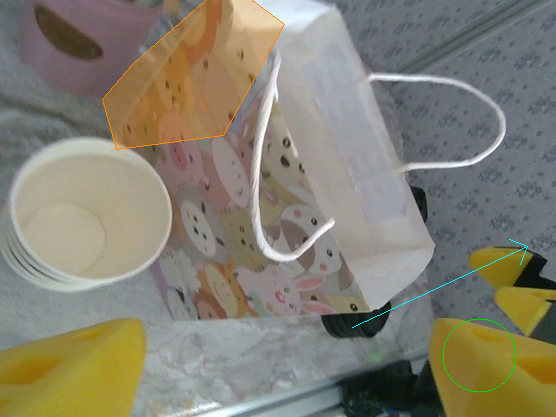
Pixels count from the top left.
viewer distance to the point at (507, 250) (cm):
38.2
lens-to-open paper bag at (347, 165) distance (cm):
30.3
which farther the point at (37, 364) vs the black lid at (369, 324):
black lid at (369, 324)
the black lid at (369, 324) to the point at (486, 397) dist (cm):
46.8
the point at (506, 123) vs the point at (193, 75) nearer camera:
point at (193, 75)
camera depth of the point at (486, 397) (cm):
6.8
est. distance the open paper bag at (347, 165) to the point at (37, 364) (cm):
26.6
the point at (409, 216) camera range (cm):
27.9
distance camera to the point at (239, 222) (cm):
24.6
